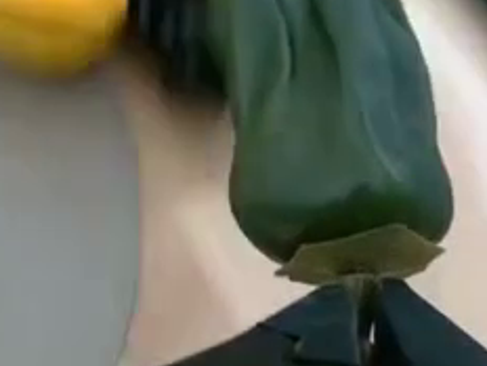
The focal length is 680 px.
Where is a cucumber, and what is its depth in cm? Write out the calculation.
Position in the image: (315, 53)
Opposite edges: (216, 56), (413, 31)
Apparent span = √((413 − 216)² + (56 − 31)²) = 199 px
Real span ≈ 3.8 cm
Depth = focal length × real span / apparent span = 680 × 3.8 / 199 = 13.0 cm
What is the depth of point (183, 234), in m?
0.277
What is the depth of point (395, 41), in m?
0.128
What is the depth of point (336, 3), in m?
0.125
